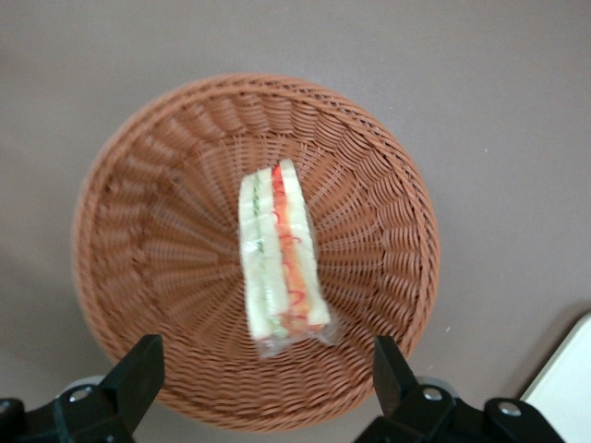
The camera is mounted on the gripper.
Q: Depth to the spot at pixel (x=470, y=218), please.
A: 0.328 metres
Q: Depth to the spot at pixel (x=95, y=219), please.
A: 0.286 metres
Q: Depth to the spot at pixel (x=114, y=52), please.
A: 0.311 metres
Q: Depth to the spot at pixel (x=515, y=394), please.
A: 0.356 metres
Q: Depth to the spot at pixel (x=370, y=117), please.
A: 0.264 metres
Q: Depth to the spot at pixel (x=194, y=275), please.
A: 0.328 metres
